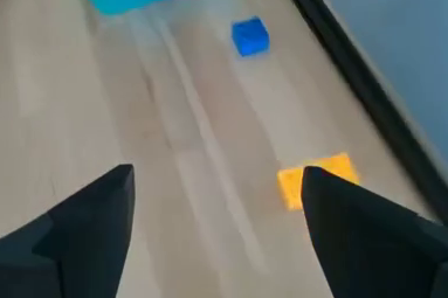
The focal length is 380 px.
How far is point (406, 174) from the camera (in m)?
0.348
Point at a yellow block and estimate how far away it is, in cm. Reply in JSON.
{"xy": [291, 189], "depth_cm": 33.3}
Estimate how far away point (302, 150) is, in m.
0.370
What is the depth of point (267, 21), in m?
0.443
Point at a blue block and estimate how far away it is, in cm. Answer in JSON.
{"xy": [249, 32], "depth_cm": 41.4}
